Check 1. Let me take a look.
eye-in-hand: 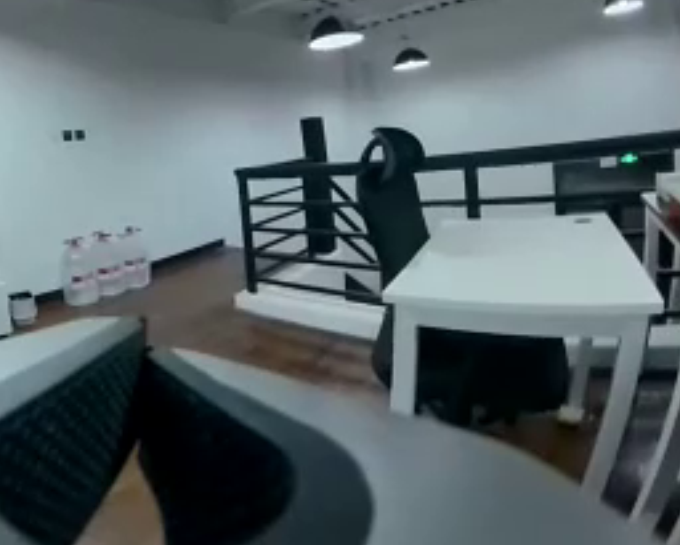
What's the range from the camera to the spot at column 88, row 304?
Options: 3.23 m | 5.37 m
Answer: 3.23 m
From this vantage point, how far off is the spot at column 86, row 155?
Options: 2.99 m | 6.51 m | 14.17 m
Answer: 2.99 m
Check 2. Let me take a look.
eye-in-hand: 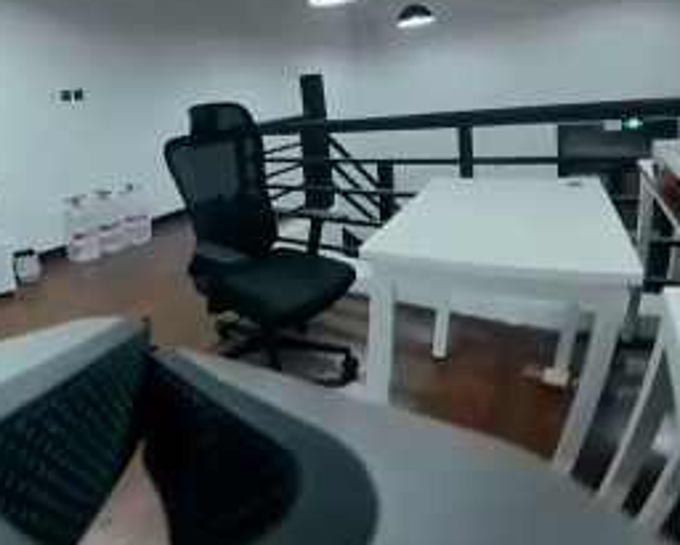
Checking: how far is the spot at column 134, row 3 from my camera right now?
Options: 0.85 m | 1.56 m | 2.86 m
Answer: 2.86 m
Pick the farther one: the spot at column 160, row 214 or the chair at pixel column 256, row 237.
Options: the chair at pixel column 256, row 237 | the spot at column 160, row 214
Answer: the spot at column 160, row 214
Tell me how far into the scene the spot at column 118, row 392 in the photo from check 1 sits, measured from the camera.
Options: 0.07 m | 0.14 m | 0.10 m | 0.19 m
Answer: 0.10 m
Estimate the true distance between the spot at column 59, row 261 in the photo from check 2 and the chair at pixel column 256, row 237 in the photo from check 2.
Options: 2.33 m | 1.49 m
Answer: 2.33 m
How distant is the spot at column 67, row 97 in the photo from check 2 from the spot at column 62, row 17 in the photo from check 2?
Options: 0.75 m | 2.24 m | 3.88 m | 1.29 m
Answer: 0.75 m
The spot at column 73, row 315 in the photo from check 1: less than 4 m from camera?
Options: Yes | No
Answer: Yes
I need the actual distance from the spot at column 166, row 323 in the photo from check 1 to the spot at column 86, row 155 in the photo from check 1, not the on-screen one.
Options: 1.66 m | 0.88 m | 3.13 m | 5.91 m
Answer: 1.66 m
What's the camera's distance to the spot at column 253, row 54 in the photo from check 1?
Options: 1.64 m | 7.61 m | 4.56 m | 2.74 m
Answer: 4.56 m
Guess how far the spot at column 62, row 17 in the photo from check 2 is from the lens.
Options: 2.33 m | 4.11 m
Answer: 2.33 m
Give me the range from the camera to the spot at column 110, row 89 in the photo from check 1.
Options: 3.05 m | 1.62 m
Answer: 3.05 m
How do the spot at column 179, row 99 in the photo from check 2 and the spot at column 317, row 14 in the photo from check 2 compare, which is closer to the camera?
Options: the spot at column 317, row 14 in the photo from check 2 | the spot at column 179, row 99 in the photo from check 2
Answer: the spot at column 179, row 99 in the photo from check 2
